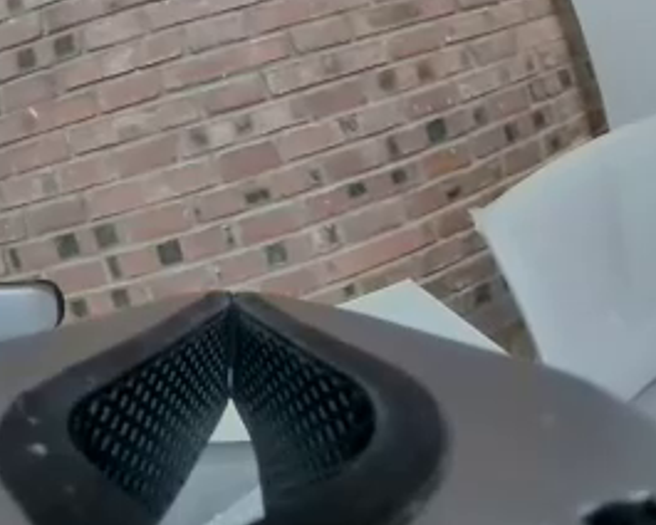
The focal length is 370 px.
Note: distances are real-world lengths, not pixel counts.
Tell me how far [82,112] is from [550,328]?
0.779m

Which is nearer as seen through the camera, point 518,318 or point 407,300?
point 407,300

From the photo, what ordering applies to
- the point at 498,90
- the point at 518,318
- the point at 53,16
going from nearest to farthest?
the point at 53,16, the point at 498,90, the point at 518,318

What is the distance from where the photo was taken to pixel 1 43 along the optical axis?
42.6cm

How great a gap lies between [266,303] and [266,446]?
0.041m

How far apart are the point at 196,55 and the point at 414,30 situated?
1.403 ft

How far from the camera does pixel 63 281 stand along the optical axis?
600 millimetres

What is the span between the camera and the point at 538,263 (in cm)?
50.9

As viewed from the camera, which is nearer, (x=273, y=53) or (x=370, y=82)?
(x=273, y=53)

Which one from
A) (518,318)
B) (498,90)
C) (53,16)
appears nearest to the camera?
(53,16)

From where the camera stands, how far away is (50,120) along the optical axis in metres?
0.504

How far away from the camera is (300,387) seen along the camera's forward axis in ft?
0.298

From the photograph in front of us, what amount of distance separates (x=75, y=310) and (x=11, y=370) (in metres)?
0.691

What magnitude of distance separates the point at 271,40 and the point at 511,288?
535 mm

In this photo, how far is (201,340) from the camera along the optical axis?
97 mm

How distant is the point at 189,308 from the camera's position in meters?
0.100

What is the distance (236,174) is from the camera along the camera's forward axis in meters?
0.627

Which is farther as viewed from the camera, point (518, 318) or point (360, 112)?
point (518, 318)

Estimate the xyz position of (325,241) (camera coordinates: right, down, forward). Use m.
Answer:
(-0.004, -0.037, 0.708)

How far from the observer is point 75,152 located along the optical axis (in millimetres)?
535

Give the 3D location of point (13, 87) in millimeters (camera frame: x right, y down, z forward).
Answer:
(-557, -273, 463)

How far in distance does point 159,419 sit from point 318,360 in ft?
0.129

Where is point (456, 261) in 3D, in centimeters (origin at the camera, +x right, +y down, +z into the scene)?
(26.0, 0.5, 80.3)
